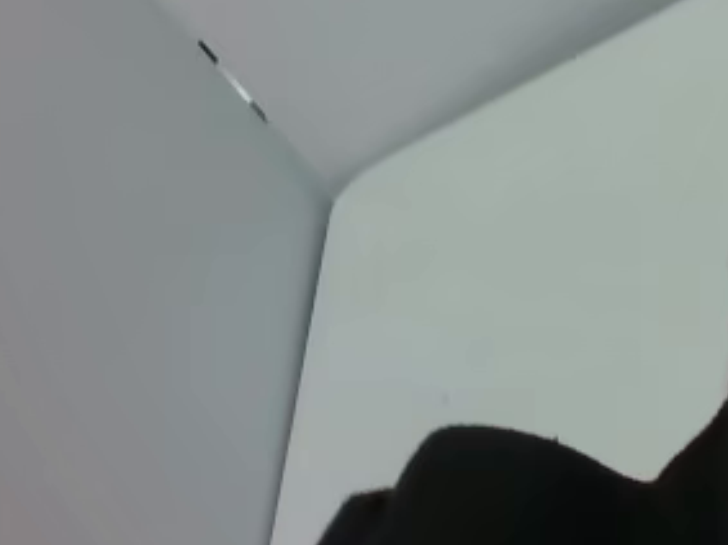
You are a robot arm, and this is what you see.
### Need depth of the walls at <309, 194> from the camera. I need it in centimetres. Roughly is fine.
91 cm

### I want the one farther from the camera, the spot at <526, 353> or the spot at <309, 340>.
The spot at <309, 340>

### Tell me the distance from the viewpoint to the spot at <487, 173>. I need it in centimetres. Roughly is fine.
82 cm

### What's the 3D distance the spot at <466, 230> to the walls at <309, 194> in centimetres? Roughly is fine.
15 cm

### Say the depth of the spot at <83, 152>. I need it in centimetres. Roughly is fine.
72 cm

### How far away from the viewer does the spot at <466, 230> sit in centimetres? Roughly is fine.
79 cm

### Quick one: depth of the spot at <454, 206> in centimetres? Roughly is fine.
82 cm

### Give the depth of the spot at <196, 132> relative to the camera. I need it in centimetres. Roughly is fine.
82 cm

